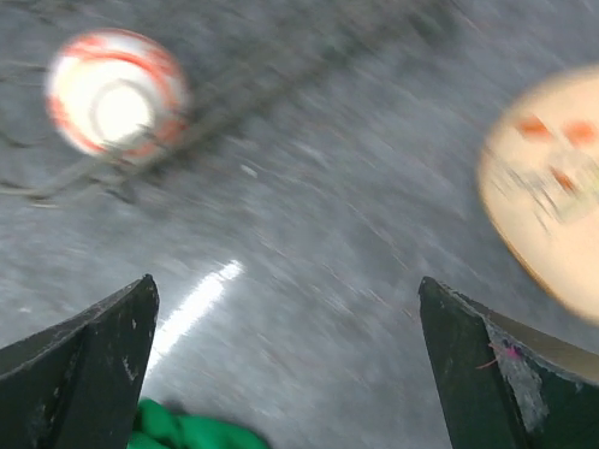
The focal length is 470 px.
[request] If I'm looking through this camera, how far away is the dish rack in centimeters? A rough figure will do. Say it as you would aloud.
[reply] forty-six centimetres
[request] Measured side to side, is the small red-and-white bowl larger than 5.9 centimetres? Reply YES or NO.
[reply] YES
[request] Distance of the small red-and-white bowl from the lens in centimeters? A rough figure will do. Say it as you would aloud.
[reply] thirty-five centimetres
